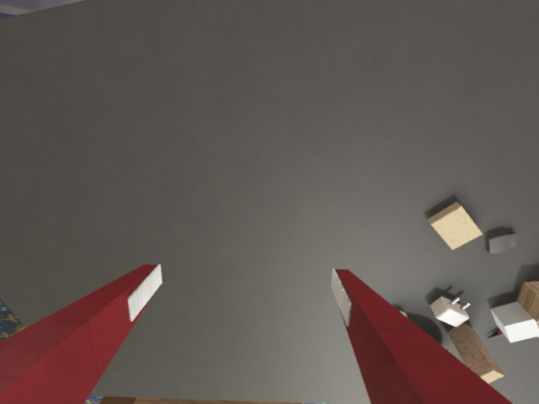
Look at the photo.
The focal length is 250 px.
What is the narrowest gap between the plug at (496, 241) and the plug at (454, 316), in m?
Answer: 0.077
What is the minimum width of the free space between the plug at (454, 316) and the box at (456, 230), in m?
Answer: 0.087
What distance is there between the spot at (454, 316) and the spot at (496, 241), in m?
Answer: 0.122
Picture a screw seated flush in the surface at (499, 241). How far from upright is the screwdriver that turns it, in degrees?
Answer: 1
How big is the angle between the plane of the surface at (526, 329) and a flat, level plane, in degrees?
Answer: 0
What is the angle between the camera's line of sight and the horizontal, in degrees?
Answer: 61
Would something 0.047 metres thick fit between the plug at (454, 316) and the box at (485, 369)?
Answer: nope
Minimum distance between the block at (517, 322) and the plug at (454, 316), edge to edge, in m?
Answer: 0.043
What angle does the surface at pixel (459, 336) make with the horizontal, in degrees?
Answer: 90
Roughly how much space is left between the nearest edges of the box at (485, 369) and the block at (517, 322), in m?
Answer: 0.032
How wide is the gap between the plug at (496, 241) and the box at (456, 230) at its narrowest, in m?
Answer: 0.016
